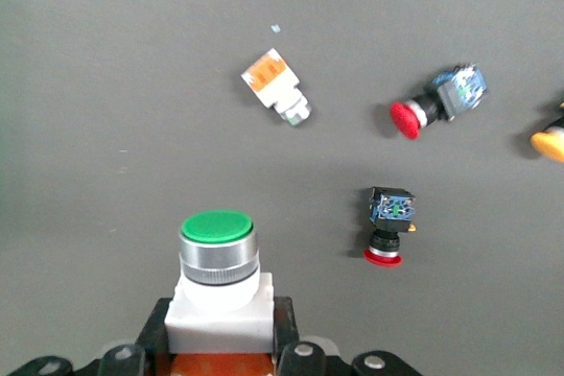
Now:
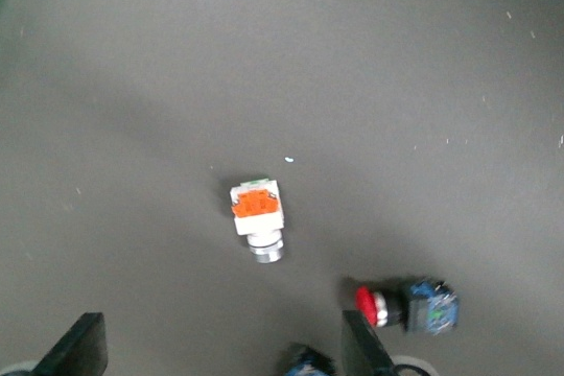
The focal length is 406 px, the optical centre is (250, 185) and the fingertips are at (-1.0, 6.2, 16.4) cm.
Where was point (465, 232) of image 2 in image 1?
[454, 9]
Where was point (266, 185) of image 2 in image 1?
[267, 54]
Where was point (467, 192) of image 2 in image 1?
out of view
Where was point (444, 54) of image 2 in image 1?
out of view
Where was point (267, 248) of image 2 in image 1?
[295, 107]
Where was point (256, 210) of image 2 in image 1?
[269, 76]
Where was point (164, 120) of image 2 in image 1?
[153, 43]
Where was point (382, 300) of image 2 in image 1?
[415, 104]
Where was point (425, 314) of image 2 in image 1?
[456, 94]
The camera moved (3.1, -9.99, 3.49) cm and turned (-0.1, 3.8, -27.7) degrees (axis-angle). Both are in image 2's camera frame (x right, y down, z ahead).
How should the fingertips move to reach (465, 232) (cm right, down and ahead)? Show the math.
In image 1: (454, 9)
Lens distortion: small
With the camera's turn undone = (454, 9) rotated by (0.1, -3.8, 27.7) degrees = (478, 119)
Disparity in y = 119 - 232 = -113 px
Pixels from centre = 119 - 185 = -66 px
Depth = (focal length × move down - pixels from centre × move ahead) / disparity = (406 × (-9.99) - (-66) × 3.49) / (-113) = (-4055.94 - (-230.34)) / (-113) = -3825.6 / (-113) = 33.9 cm
Right of the camera ≈ 18.1 cm
Down from the camera ≈ 4.0 cm
Offset = (right, down, depth) - fingertips = (18.1, 4.0, 33.9) - (-1.0, 6.2, 16.4) = (19.1, -2.2, 17.5) cm
Would the fingertips close on that exact spot? no
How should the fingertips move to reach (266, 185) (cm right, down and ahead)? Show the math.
In image 1: (267, 54)
Lens distortion: small
With the camera's turn undone = (267, 54) rotated by (0.1, -3.8, 27.7) degrees = (300, 70)
Disparity in y = 70 - 185 = -115 px
Pixels from centre = 70 - 185 = -115 px
Depth = (focal length × move down - pixels from centre × move ahead) / disparity = (406 × (-9.99) - (-115) × 3.49) / (-115) = (-4055.94 - (-401.35)) / (-115) = -3654.59 / (-115) = 31.8 cm
Right of the camera = (x - centre x) × depth / focal length = (266 - 250) × 31.8 / 406 = 1.3 cm
Down from the camera = (y - centre y) × depth / focal length = (185 - 185) × 31.8 / 406 = 0.0 cm
Offset = (right, down, depth) - fingertips = (1.3, 0.0, 31.8) - (-1.0, 6.2, 16.4) = (2.3, -6.2, 15.4) cm
Would the fingertips close on that exact spot? no
